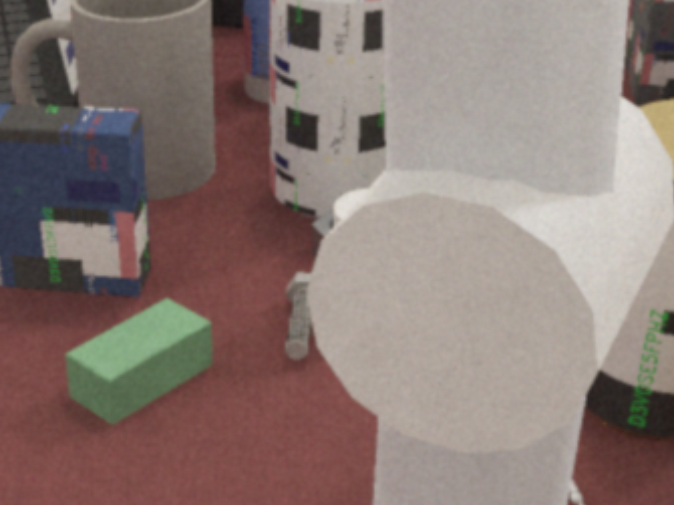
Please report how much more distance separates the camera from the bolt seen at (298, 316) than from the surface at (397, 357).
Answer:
281 millimetres
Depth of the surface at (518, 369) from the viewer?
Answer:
294 millimetres
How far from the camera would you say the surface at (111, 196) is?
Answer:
591 millimetres
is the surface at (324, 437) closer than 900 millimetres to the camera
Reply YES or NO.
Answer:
YES
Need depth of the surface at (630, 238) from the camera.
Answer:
305 millimetres
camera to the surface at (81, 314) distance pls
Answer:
605 millimetres
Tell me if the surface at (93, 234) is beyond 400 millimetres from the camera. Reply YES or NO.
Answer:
YES
